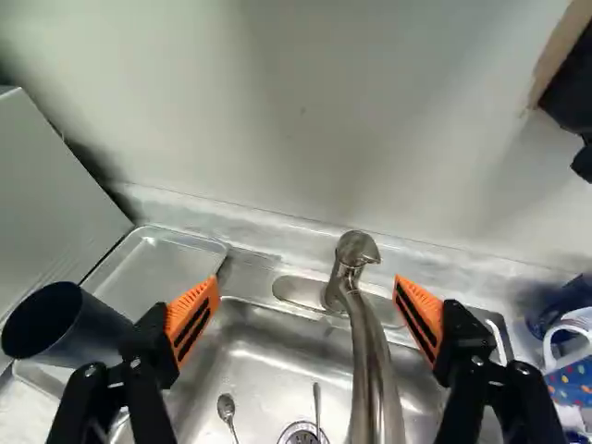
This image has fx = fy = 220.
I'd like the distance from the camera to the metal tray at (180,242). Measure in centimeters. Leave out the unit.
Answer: 50.8
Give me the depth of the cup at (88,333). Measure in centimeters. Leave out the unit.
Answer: 25.3
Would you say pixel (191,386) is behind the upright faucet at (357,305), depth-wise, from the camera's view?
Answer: yes
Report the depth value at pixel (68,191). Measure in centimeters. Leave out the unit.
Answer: 36.2
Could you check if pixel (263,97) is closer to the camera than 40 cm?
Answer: yes
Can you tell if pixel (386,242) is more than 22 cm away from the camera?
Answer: yes
